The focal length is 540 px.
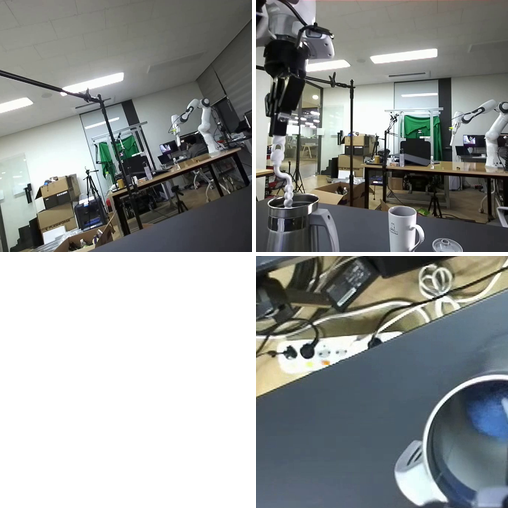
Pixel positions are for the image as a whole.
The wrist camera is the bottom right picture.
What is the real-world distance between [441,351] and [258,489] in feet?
0.819

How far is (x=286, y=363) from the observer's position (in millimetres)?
1361

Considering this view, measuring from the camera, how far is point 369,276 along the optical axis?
127.3 centimetres

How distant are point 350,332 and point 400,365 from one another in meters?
0.812

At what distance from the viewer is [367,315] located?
4.302ft

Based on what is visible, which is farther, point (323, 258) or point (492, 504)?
point (323, 258)

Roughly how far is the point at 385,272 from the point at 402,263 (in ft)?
0.142

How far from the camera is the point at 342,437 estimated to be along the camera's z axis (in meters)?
0.559

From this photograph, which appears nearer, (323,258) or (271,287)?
(271,287)

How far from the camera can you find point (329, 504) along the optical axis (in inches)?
22.68

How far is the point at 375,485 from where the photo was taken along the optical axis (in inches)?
21.97

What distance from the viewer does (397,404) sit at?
1.763ft

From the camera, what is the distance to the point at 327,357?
1330mm

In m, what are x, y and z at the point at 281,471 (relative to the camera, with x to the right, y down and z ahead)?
(-0.104, 0.095, 0.585)

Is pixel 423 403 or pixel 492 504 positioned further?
pixel 423 403

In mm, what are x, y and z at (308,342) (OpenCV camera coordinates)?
(-169, -92, 1337)

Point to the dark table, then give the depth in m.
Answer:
[292,470], 0.581 m
